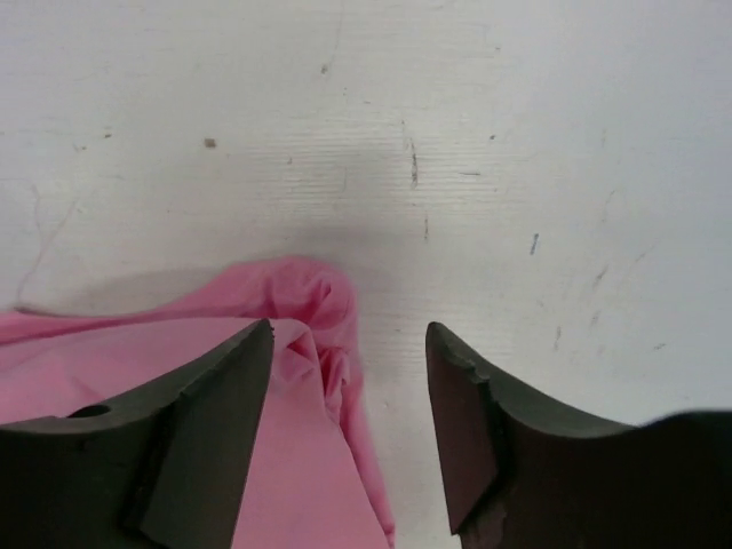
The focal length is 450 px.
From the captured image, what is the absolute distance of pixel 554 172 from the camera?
24.9cm

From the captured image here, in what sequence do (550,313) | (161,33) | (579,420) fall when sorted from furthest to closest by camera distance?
(550,313)
(161,33)
(579,420)

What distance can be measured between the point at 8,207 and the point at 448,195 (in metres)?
0.248

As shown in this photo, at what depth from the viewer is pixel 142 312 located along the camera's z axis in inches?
10.33

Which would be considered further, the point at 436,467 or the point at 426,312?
the point at 436,467

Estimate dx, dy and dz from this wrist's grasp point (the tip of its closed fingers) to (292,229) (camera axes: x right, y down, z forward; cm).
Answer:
(-3.6, -4.6, 10.5)

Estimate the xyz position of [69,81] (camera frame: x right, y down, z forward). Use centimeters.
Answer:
(-15.8, -10.6, 23.6)

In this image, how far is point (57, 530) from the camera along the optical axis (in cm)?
5.1

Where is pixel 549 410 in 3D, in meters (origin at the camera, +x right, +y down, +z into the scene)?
(0.032, 0.023, 0.079)

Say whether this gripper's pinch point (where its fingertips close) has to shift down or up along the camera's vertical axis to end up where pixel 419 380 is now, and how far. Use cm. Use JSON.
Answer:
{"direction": "down", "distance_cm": 4.4}

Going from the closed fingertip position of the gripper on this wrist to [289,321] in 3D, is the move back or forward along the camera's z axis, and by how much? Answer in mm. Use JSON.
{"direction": "forward", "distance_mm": 99}

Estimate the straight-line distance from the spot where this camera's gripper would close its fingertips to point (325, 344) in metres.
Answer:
0.112

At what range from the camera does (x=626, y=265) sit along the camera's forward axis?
261 millimetres

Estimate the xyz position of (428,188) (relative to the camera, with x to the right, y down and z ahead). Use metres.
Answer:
(0.035, -0.052, 0.250)

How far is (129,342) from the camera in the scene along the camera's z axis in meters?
0.242

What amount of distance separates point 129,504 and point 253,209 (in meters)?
0.204

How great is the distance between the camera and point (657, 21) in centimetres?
23.3

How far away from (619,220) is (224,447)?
0.809ft

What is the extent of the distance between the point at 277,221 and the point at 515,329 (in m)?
0.154

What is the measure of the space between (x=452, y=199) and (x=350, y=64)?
0.091m

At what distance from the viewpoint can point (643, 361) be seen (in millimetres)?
274

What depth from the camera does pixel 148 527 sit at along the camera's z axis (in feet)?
0.227

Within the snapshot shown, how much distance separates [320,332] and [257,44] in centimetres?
15.8

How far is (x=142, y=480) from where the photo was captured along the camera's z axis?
0.207ft

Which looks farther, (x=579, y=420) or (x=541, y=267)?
(x=541, y=267)

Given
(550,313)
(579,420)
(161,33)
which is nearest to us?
(579,420)
